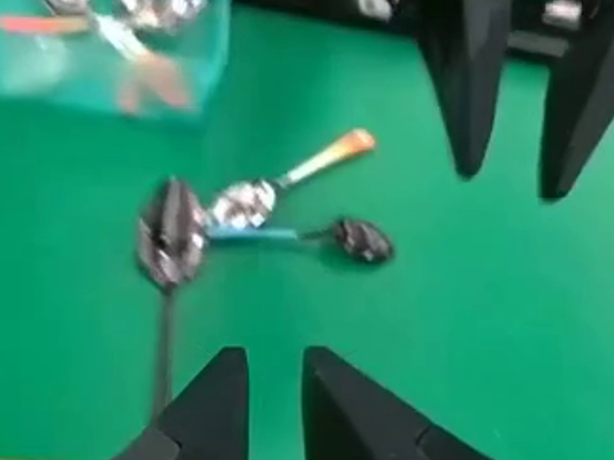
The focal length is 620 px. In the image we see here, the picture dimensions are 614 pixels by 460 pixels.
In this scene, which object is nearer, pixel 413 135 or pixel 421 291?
pixel 421 291

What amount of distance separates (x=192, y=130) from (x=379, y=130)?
6.34 inches

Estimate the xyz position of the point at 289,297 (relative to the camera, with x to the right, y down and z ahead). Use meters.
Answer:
(-0.013, 0.045, 0.412)

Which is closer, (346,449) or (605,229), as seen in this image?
(346,449)

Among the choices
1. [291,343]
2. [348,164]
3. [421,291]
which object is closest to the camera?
[291,343]

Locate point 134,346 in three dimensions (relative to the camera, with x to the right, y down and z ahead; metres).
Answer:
(-0.103, 0.070, 0.356)

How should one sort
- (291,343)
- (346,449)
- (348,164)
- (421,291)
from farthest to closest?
(348,164), (421,291), (291,343), (346,449)

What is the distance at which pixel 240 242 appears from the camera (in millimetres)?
428

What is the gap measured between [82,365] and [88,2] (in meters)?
0.33

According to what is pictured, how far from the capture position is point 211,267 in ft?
1.34

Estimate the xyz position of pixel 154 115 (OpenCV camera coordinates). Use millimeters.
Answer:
(-117, -88, 467)

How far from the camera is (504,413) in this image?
40.4 cm

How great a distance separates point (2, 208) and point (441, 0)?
300 mm

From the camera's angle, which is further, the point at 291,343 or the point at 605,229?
the point at 605,229

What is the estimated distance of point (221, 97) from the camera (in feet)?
1.70

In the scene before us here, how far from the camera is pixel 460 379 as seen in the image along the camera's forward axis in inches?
16.18

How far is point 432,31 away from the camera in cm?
25.4

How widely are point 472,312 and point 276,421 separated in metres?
0.17

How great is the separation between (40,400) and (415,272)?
268 millimetres

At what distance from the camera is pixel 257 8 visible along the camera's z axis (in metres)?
0.61

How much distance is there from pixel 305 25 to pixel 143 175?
26.1 cm

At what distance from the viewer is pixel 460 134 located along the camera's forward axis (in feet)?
0.80

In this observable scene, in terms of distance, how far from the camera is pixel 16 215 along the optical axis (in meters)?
0.39
